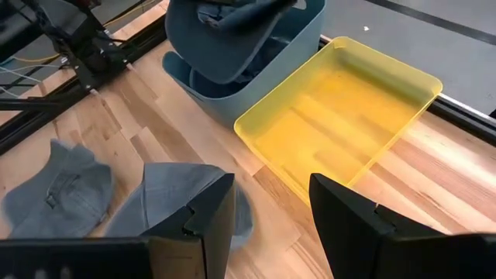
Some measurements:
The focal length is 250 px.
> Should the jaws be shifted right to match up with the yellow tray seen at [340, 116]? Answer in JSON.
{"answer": true}
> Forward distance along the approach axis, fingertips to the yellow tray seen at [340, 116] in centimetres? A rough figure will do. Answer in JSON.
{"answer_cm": 32}
